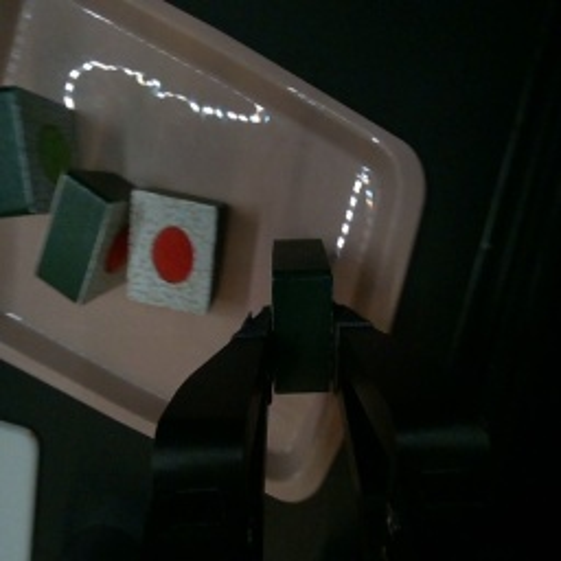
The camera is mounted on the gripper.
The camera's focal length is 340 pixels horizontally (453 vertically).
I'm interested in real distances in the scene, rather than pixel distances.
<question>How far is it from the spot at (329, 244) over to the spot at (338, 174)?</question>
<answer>0.027 metres.</answer>
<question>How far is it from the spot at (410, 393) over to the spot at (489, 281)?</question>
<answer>0.124 metres.</answer>
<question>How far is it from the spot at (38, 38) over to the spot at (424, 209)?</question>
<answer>0.217 metres.</answer>
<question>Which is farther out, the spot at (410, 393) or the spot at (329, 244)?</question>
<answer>The spot at (329, 244).</answer>
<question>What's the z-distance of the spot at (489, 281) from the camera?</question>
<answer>0.174 metres.</answer>
